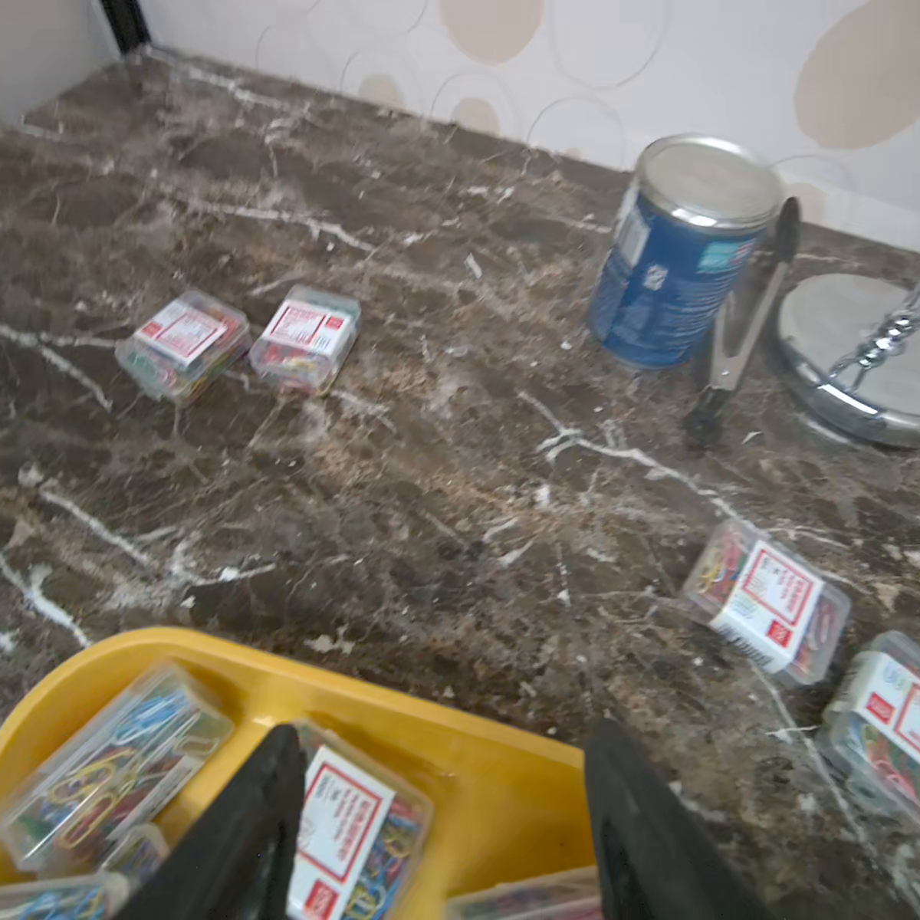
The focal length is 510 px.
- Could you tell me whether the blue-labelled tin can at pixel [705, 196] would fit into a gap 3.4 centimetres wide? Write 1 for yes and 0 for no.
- 0
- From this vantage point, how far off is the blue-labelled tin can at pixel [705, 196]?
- 29.1 centimetres
